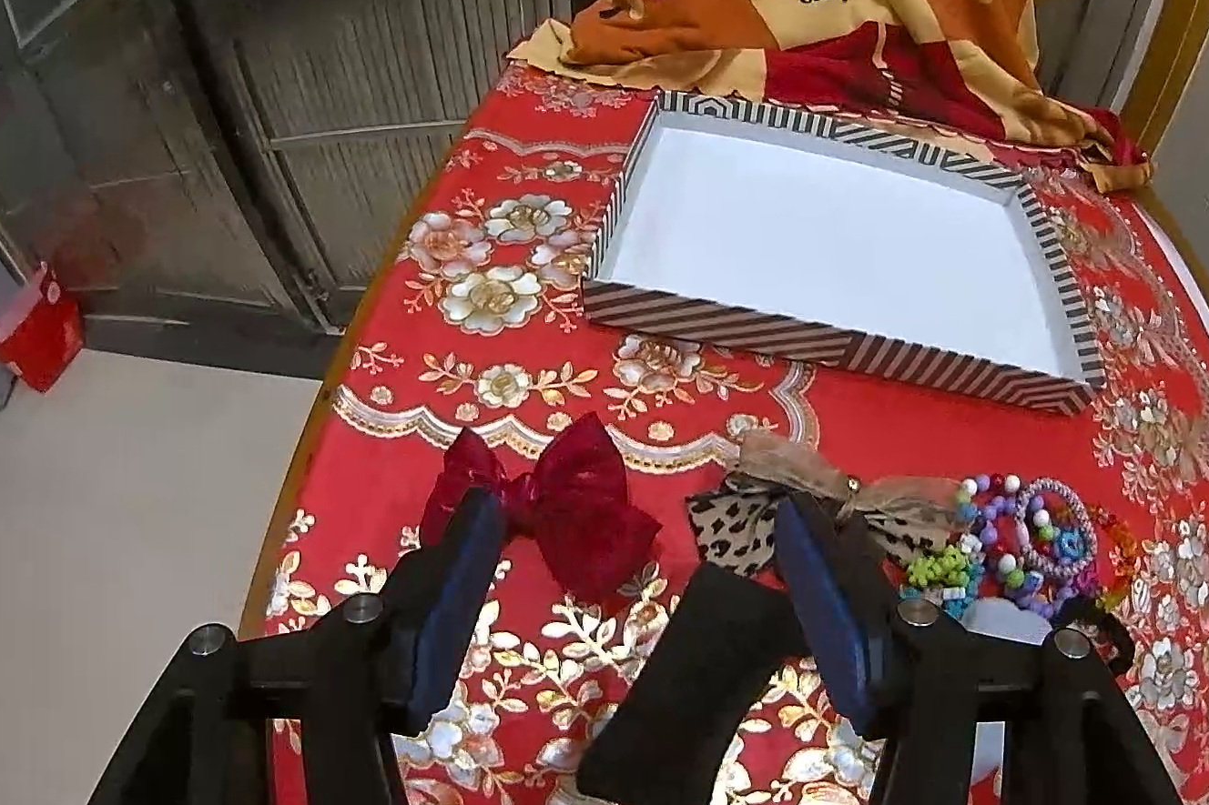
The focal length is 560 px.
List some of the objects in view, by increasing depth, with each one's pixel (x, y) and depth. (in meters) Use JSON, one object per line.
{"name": "colorful bead bracelet", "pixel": [951, 578], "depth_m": 0.220}
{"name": "colorful bead bracelet", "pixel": [1063, 551], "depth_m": 0.226}
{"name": "colorful bead bracelet", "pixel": [983, 534], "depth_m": 0.230}
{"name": "dark red hair bow", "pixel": [580, 517], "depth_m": 0.231}
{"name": "leopard print hair bow", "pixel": [732, 524], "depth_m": 0.250}
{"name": "striped white box", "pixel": [1067, 384], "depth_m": 0.262}

